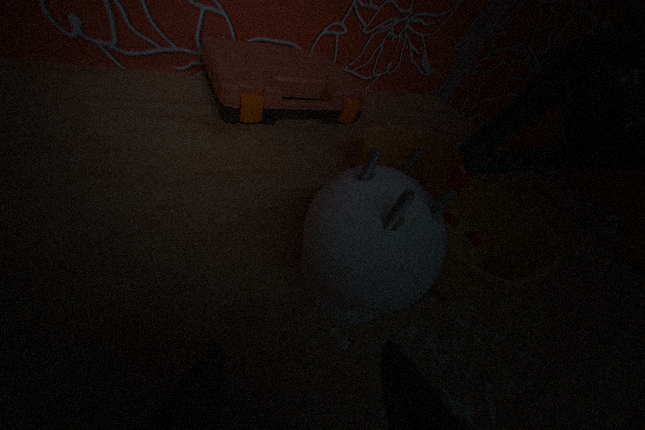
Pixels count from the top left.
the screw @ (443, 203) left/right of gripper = Right.
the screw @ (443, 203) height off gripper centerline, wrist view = 18 millimetres up.
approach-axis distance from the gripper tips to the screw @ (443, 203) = 92 millimetres.
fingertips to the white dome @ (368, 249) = 86 millimetres.
